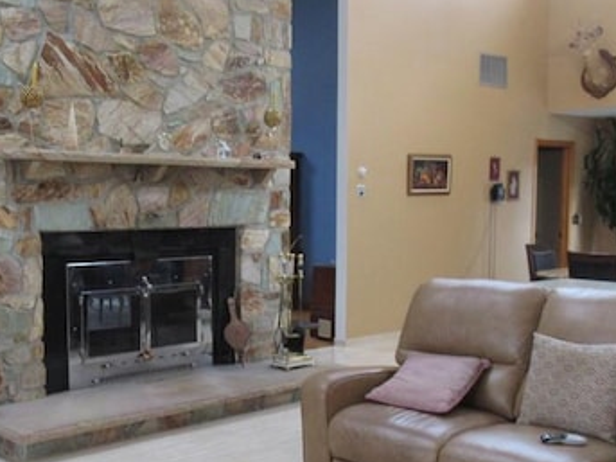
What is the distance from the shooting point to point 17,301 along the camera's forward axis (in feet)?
15.4

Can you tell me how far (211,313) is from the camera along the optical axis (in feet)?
19.1

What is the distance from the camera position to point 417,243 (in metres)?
7.88

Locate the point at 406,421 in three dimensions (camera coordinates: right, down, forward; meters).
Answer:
(0.40, 0.77, 3.31)

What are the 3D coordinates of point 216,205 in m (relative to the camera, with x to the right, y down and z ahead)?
(-0.65, -0.18, 5.77)

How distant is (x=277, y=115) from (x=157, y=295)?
5.30 feet

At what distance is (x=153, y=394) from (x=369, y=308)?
9.61ft

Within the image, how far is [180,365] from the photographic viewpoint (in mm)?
5642

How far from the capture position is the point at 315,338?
7641 mm

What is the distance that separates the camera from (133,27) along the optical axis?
5255 mm

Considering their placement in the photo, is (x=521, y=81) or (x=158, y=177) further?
(x=521, y=81)

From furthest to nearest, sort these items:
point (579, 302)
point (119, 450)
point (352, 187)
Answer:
point (352, 187), point (119, 450), point (579, 302)

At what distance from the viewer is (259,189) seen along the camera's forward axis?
6.03 m

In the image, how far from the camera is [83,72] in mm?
5000

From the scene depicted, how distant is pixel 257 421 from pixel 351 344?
94.3 inches

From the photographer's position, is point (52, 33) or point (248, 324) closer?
point (52, 33)

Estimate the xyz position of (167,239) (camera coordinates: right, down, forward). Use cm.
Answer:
(-96, 6, 552)

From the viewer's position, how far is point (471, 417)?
3368 mm

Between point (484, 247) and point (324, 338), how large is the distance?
2.20 metres

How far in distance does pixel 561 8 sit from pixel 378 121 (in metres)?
3.23

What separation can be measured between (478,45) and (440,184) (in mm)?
1540

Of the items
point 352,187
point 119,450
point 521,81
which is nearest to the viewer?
point 119,450

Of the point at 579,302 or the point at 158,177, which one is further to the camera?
the point at 158,177
